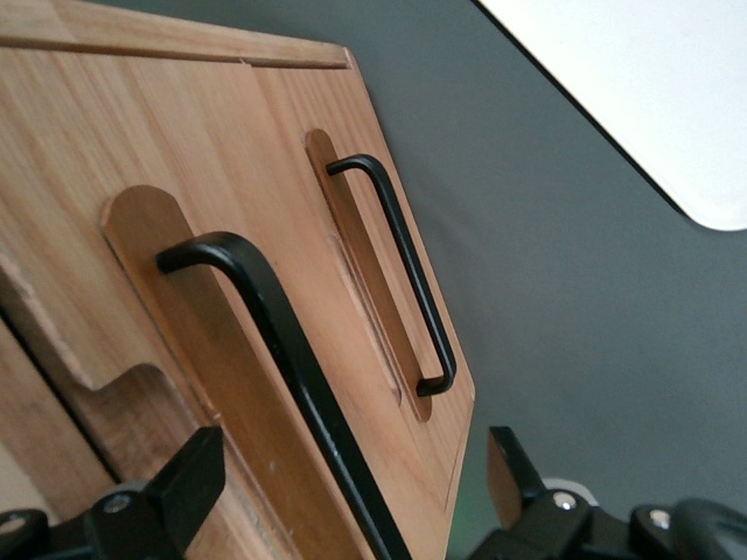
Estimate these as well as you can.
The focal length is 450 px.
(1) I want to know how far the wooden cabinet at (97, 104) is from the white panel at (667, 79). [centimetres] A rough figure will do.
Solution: 34 cm
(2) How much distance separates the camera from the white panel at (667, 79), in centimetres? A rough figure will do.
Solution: 30 cm
